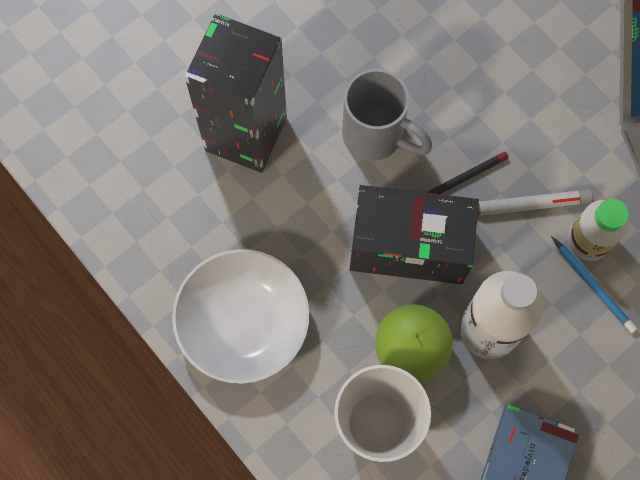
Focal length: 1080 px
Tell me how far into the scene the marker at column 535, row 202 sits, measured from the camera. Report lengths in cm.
113.8 cm
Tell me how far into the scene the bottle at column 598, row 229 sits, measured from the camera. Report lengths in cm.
106.4 cm
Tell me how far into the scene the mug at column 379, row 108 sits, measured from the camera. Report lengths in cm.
117.9 cm
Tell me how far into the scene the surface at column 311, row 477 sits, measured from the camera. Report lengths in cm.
107.3 cm
